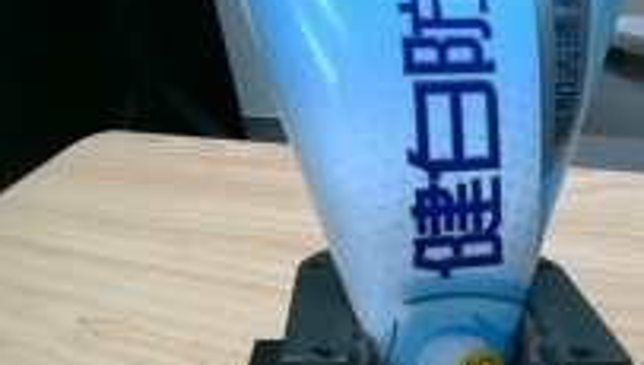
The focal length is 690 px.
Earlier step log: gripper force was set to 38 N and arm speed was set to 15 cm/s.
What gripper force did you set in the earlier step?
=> 38 N
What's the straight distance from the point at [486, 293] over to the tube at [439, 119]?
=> The distance is about 2.2 cm.
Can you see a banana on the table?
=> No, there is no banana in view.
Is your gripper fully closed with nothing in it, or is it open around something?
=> It is open around the blue and white tube.
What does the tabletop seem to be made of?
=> Light wood or wood-look laminate
